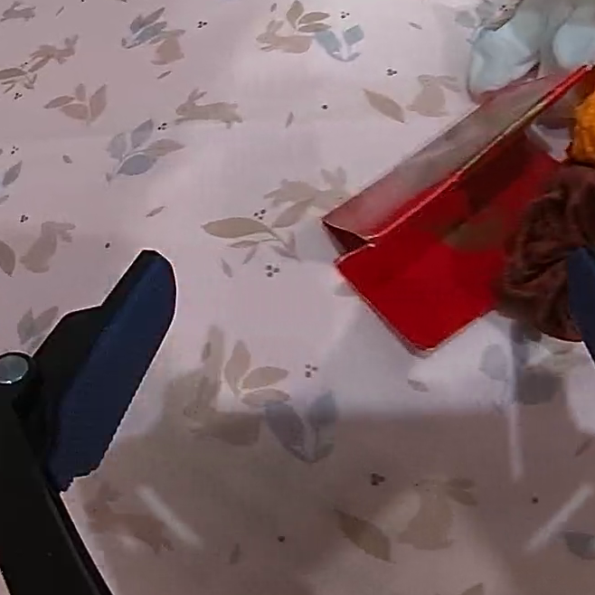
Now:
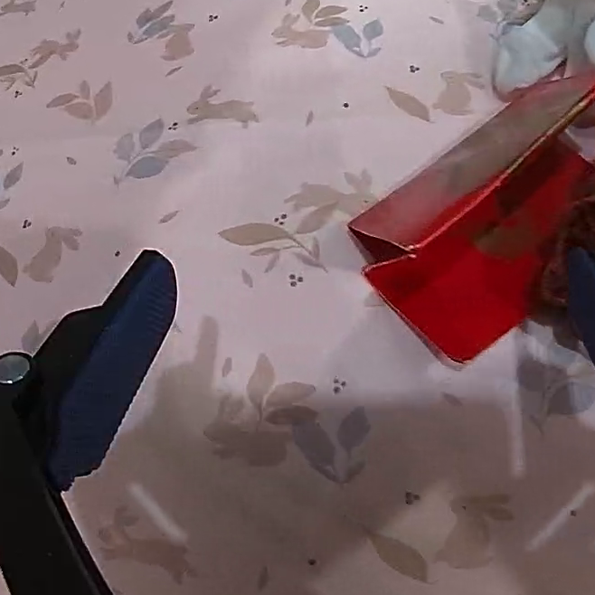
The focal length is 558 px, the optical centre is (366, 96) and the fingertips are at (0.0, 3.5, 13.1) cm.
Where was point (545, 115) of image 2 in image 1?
[511, 115]
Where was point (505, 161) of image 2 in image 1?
[465, 158]
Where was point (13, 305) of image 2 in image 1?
[10, 293]
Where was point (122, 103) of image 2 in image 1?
[115, 105]
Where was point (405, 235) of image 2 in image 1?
[368, 226]
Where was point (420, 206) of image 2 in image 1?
[388, 201]
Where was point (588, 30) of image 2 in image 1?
[556, 34]
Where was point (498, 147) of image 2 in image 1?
[466, 146]
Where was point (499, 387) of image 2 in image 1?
[464, 375]
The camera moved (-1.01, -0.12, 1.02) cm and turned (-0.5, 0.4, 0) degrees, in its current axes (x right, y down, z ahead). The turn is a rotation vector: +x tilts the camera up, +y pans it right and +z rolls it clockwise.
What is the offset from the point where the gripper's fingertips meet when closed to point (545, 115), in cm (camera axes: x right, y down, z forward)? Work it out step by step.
Match in image 1: (511, 115)
Lens distortion: too large to triangulate
Depth by eye ≈ 16.5 cm
Right of the camera ≈ 5.5 cm
Down from the camera ≈ 0.6 cm
From the fingertips = (right, down, depth) - fingertips = (5.5, 0.6, 16.5) - (0.0, 3.5, 13.1) = (5.5, -2.9, 3.4) cm
If I closed now, would that point be between the fingertips? no
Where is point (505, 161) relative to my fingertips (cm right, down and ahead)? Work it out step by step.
Match in image 1: (465, 158)
Lens distortion: small
Corrected for the turn = (465, 158) rotated by (0.5, -0.4, 0) degrees = (461, 153)
Shift in x = 461 - 505 = -44 px
Pixels from centre = 461 - 366 = 95 px
Depth = (focal length * move right - pixels from centre * move ahead) / shift = (558 * (-1.01) - 95 * 1.02) / (-44) = (-563.58 - 96.9) / (-44) = -660.48 / (-44) = 15.0 cm
Right of the camera = (x - centre x) * depth / focal length = (505 - 366) * 15.0 / 558 = 3.7 cm
Down from the camera = (y - centre y) * depth / focal length = (161 - 96) * 15.0 / 558 = 1.7 cm
From the fingertips = (right, down, depth) - fingertips = (3.7, 1.7, 15.0) - (0.0, 3.5, 13.1) = (3.7, -1.8, 1.9) cm
If I closed now, would that point be between the fingertips? no
